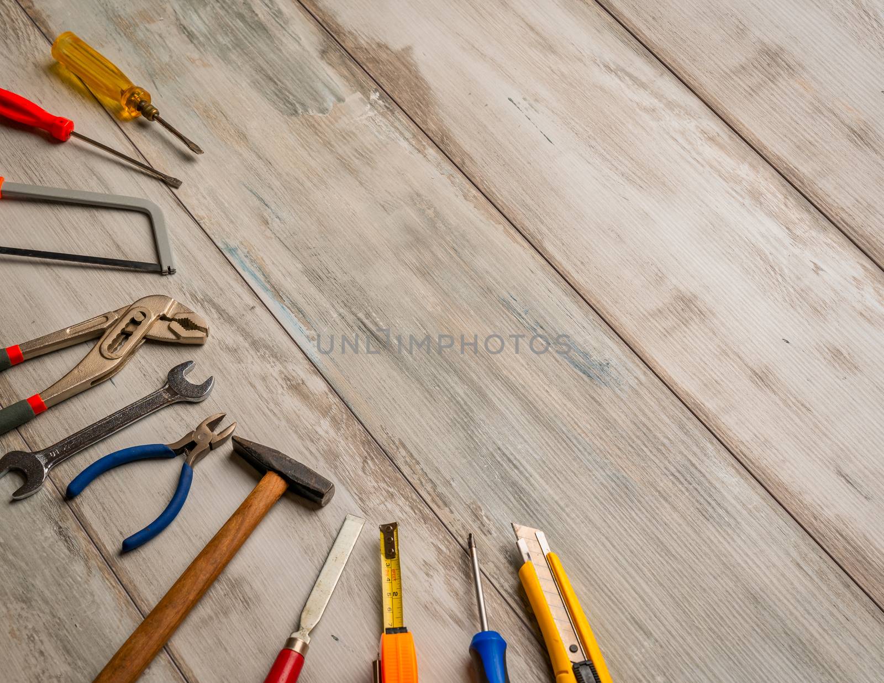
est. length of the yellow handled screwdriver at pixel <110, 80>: 7 inches
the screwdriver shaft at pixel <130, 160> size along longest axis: 4 inches
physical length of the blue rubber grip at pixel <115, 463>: 3 inches
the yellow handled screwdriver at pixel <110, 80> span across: 1 inch
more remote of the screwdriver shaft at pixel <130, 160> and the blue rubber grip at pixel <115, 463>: the screwdriver shaft
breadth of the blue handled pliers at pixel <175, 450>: 2 inches
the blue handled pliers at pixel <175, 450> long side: 6 inches
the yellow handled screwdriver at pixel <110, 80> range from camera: 35 inches
